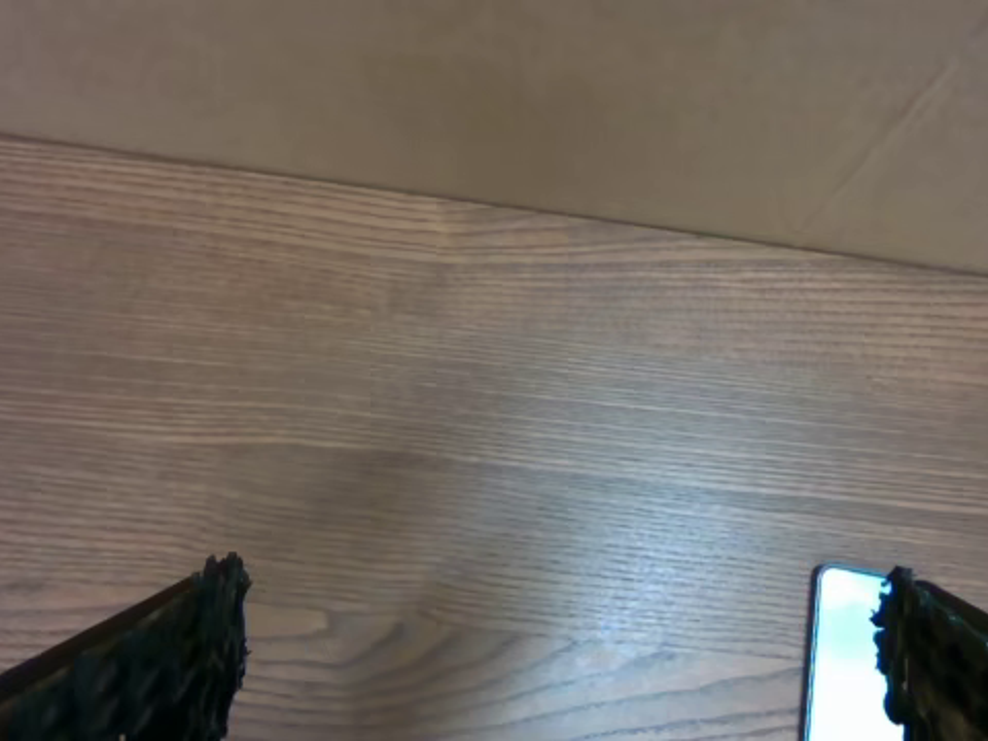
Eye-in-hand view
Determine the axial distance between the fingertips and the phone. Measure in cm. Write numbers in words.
eighteen centimetres

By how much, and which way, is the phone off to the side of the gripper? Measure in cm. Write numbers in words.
right: fifteen centimetres

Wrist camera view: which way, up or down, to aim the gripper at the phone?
down

